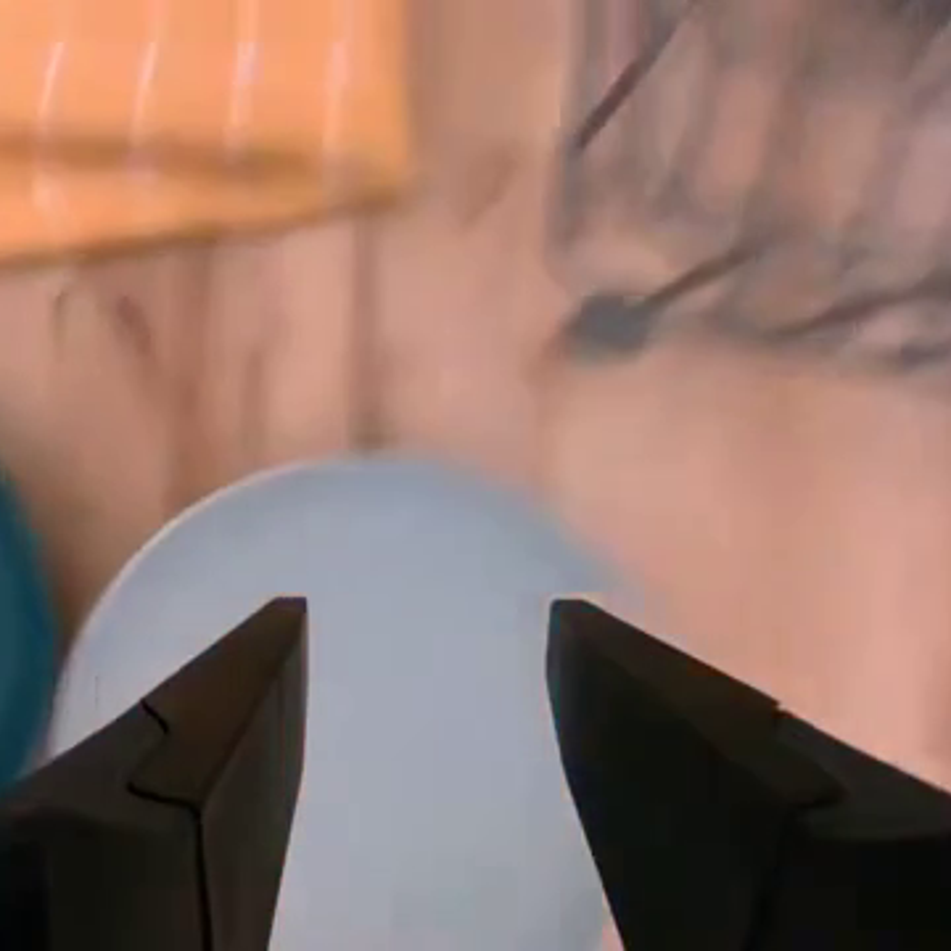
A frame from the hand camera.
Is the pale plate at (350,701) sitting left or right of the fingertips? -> Left.
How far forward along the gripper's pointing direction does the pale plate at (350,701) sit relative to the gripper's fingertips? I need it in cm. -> 15.5 cm.
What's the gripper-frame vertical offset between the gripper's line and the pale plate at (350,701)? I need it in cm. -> Down: 12.0 cm.
